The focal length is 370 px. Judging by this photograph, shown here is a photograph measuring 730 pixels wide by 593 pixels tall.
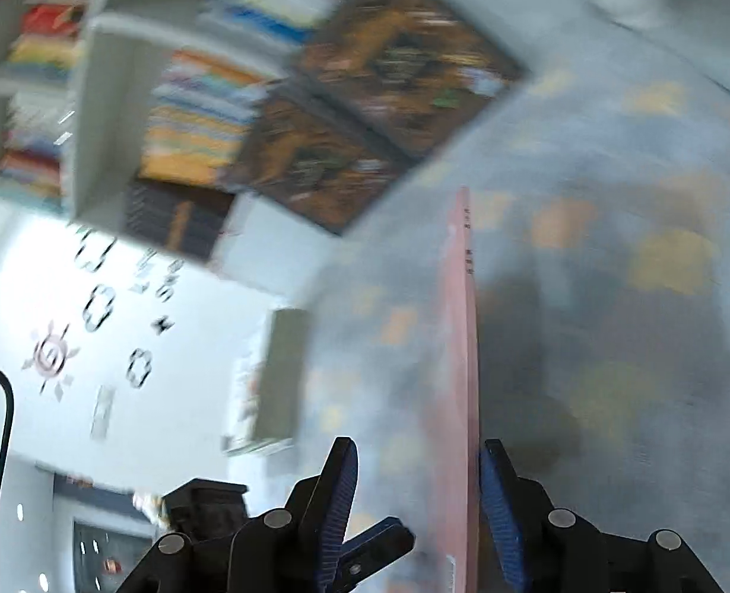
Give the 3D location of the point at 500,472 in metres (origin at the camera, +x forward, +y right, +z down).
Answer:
(0.088, 0.037, 0.048)

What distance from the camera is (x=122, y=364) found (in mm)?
1538

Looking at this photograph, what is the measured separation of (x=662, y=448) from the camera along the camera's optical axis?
126 millimetres

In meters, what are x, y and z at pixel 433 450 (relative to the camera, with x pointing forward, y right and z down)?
(0.267, 0.053, 0.121)

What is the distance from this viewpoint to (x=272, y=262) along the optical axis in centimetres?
78.9

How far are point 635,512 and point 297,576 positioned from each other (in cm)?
17.1

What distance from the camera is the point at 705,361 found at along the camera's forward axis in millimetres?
122

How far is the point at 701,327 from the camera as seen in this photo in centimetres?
13.0

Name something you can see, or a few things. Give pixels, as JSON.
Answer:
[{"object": "pink book", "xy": [459, 408]}]

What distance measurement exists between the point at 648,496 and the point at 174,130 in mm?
776

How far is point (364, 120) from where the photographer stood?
45.8 centimetres

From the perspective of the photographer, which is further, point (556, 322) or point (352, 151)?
point (352, 151)

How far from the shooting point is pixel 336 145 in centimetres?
50.2

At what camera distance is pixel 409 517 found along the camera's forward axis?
25.9cm

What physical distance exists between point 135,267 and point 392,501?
205.5cm

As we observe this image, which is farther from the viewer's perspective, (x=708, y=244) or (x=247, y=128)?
(x=247, y=128)

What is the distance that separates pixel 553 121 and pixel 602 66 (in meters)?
0.09

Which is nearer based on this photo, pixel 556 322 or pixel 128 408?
pixel 556 322
